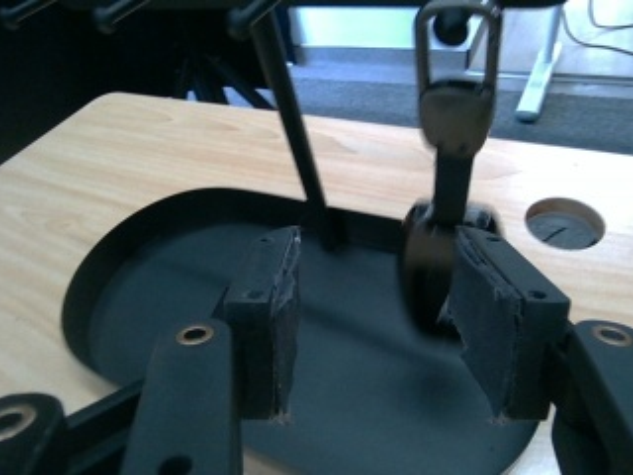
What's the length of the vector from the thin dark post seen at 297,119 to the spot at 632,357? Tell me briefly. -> approx 189 mm
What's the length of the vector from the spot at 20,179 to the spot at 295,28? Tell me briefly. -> approx 1748 mm
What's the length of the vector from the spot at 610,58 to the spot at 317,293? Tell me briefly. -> approx 1797 mm
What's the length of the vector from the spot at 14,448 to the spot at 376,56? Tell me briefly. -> approx 1967 mm
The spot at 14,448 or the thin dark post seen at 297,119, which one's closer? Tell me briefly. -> The spot at 14,448 is closer to the camera.
